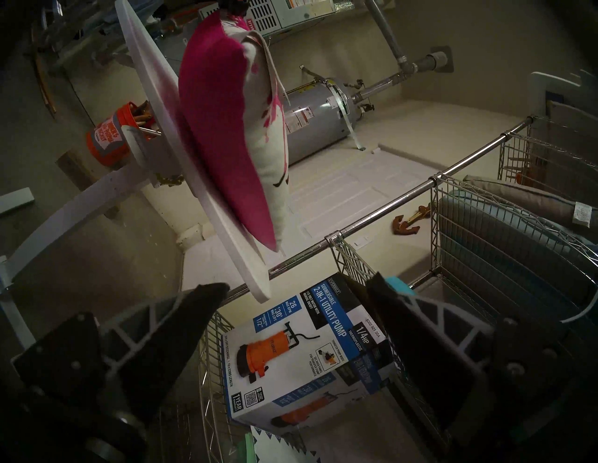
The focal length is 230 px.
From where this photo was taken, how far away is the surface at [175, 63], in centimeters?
Roughly 149.0 centimeters.
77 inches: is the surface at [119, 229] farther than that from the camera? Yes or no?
No.
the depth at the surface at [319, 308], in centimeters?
Approximately 48.8 centimeters.
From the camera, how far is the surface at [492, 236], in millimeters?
530 millimeters from the camera.
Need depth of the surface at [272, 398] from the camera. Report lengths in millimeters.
373 millimeters, roughly.
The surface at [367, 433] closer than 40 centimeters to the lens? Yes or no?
No.
